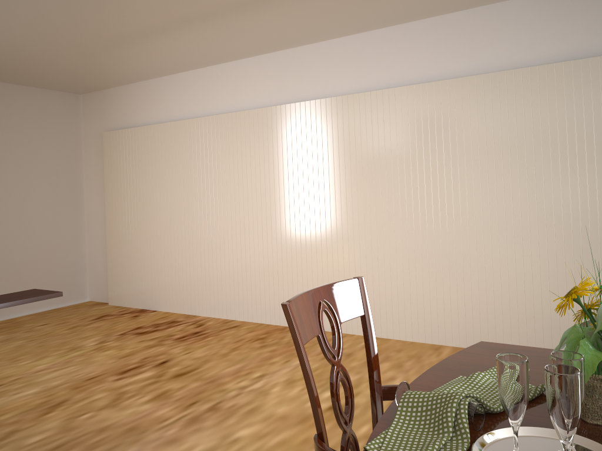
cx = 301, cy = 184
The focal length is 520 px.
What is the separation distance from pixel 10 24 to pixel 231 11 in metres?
1.59

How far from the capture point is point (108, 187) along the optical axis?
230 inches

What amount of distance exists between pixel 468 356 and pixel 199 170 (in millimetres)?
4176

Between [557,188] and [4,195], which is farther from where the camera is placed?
[4,195]

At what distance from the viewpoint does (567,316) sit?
3.39 metres

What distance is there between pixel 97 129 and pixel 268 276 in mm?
2886

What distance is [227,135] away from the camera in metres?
4.91

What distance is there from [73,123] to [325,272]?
367 centimetres

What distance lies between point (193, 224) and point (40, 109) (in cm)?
228

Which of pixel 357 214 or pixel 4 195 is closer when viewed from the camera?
pixel 357 214

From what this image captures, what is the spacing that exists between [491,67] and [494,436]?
3319 millimetres

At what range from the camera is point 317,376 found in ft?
10.8

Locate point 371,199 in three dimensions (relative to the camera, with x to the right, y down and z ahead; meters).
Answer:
(0.56, 0.12, 4.12)

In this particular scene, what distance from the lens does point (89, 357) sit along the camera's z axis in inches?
153

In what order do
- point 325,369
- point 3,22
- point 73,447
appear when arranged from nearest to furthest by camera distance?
point 73,447, point 325,369, point 3,22

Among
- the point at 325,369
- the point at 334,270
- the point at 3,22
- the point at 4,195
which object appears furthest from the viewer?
the point at 4,195

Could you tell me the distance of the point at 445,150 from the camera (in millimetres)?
3804

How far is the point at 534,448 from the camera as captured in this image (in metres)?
0.76

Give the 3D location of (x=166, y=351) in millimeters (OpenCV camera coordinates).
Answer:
(-1028, 1277, 3959)

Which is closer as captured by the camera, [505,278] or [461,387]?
[461,387]

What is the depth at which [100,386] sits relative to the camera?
3.26 metres

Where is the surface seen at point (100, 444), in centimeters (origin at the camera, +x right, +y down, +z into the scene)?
(-96, 125, 248)

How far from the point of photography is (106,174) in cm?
585
